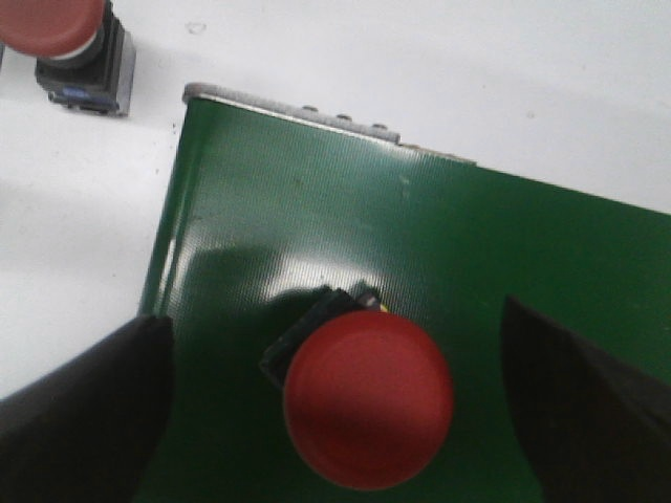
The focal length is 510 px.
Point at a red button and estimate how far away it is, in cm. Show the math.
Pixel: (369, 395)
Endpoints: (284, 400), (452, 400)
Apparent size = 452 - 284 = 168 px
Real size ≈ 3.8 cm
Distance from the camera = focal length * real size / apparent size = 510 * 3.8 / 168 = 11.5 cm
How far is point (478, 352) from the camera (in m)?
0.196
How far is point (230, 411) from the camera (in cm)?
17.9
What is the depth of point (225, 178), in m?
0.185
